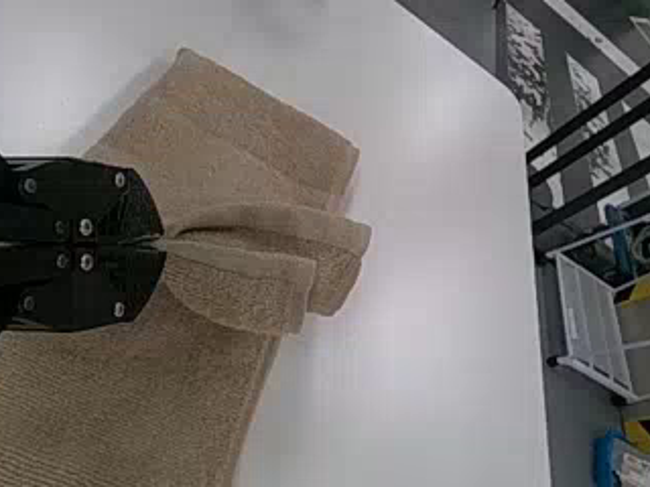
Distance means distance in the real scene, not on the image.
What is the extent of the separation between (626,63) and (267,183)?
5.95m

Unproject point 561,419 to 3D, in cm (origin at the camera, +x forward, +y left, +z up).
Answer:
(165.7, -87.7, -65.3)

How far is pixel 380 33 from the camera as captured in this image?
1.884 ft

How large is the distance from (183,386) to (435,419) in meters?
0.19

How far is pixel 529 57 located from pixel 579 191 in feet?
4.34

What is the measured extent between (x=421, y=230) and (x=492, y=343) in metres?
0.12

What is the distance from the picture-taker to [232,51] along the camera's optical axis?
1.337 ft

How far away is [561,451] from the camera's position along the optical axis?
5.182 feet

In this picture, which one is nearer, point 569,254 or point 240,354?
point 240,354

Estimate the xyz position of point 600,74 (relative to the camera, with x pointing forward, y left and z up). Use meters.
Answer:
(4.192, -2.585, 1.598)

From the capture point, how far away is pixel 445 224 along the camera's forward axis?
17.88 inches

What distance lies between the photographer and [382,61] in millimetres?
542

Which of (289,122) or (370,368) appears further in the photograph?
(289,122)

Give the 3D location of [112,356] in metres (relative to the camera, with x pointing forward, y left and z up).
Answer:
(0.230, 0.113, -0.060)

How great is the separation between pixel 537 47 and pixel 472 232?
384.5 centimetres

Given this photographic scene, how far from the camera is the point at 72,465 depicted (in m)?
0.20

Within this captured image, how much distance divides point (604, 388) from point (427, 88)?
1865 mm

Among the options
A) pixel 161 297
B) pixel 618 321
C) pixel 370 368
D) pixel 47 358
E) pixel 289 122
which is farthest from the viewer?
pixel 618 321

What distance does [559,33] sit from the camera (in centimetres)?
411.9

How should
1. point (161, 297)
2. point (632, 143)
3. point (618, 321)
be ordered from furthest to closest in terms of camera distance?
point (632, 143) > point (618, 321) > point (161, 297)

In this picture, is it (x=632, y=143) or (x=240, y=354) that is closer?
(x=240, y=354)

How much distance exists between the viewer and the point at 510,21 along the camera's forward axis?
140.93 inches

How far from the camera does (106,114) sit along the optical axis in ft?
1.01
